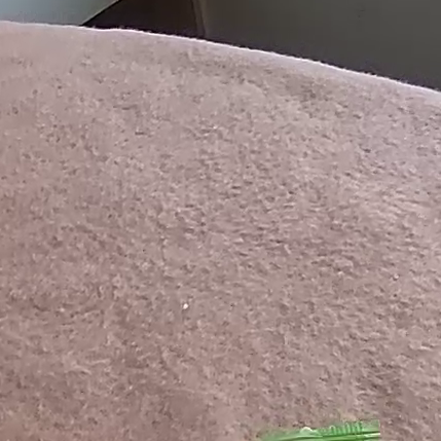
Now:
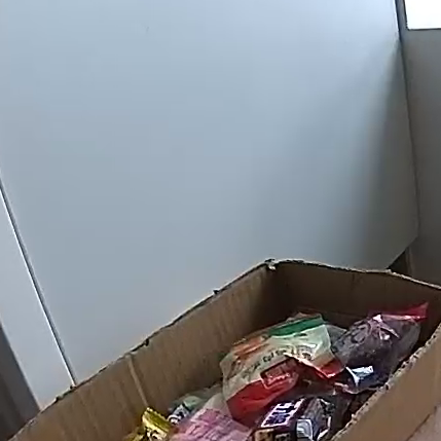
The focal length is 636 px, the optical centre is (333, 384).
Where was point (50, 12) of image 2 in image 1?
out of view
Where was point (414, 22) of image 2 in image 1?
out of view
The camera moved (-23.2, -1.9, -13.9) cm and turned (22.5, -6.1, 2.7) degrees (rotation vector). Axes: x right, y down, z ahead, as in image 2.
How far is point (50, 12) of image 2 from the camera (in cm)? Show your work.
In image 1: out of view, so can't triangulate
Depth ≈ 34.9 cm
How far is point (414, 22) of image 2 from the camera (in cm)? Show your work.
In image 1: out of view, so can't triangulate
Depth ≈ 77.7 cm
